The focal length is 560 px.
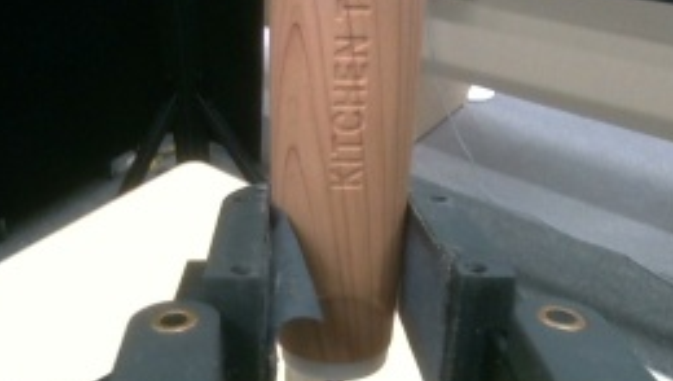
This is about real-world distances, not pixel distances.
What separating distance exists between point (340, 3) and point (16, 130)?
1.372m

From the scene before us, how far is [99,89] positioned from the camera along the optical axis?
1.378 meters

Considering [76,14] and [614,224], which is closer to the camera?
[76,14]

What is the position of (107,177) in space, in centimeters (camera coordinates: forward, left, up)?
(155.6, 65.7, 3.7)

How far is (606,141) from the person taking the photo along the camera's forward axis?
2.253 metres

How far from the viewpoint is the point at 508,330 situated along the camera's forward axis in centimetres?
7.6

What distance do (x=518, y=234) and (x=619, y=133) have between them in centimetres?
87.4

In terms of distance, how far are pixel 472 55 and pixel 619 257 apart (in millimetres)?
716

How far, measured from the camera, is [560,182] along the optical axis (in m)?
1.994

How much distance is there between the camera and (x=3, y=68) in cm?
114.6

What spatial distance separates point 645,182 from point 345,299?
2.205 meters

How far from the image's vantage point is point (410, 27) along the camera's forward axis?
88 mm

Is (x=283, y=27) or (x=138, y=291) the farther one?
(x=138, y=291)

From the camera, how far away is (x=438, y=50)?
1730 millimetres

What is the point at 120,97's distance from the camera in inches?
56.93

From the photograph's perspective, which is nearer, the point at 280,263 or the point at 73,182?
the point at 280,263

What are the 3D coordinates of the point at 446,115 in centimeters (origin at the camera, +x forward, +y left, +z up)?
(226.3, -42.4, 29.5)

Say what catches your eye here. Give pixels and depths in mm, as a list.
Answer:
- handle (337,76): 87 mm
